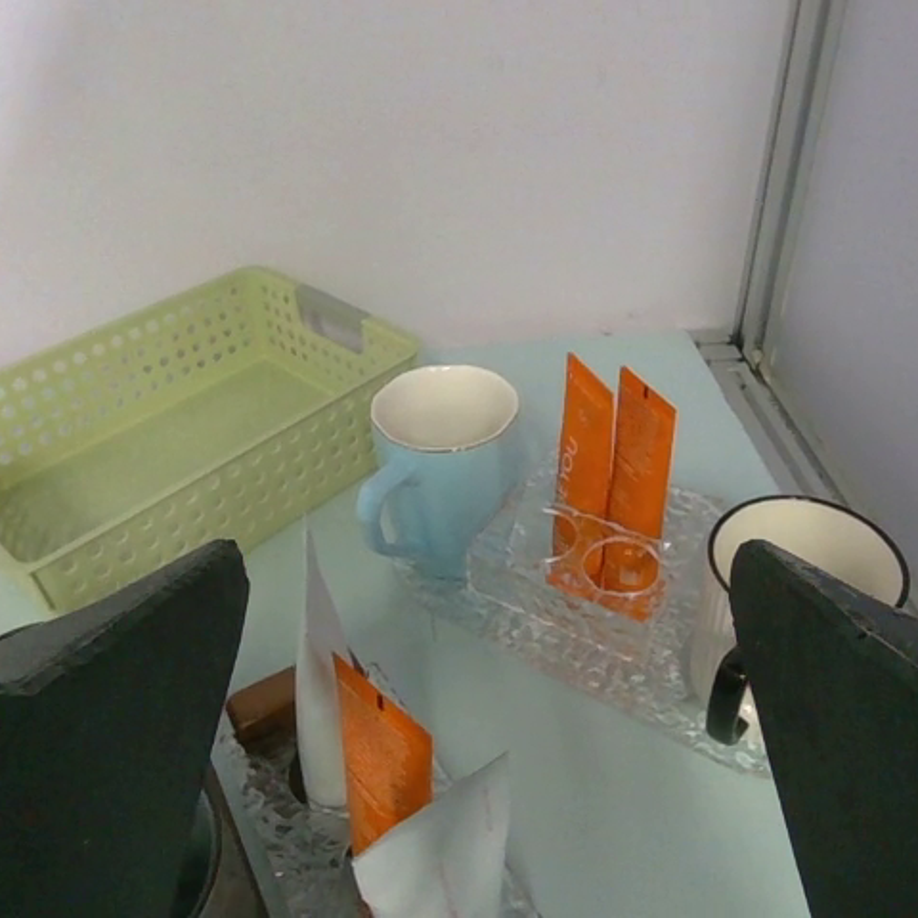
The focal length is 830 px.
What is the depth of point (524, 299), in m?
0.729
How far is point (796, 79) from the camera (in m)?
0.620
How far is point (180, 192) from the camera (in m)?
0.640
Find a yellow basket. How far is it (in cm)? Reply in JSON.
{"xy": [167, 435], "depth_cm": 63.0}
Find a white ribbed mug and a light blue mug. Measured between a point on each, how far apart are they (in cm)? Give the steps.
White ribbed mug: pixel (792, 521), depth ≈ 40.4 cm
Light blue mug: pixel (442, 412), depth ≈ 48.5 cm
Gap in the image plane ≈ 18.6 cm
Depth gap = 48.5 − 40.4 = 8.1 cm
Distance = √(gap in the image plane² + depth gap²) = √(18.6² + 8.1²) = 20.3 cm
